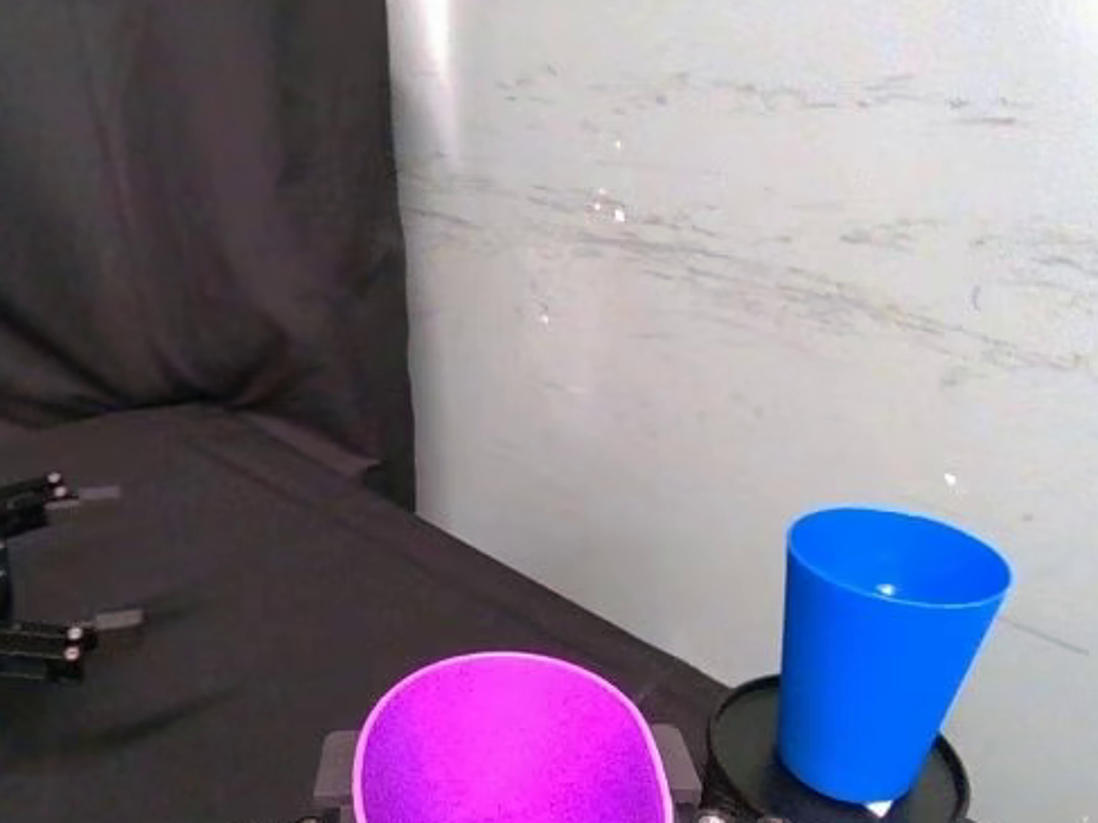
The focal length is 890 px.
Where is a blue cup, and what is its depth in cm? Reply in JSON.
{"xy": [857, 645], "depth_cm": 25.8}
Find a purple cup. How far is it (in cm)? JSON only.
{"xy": [512, 797], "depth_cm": 16.9}
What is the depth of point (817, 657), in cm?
27.0
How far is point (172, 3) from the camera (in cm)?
69.2
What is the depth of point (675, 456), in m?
0.816
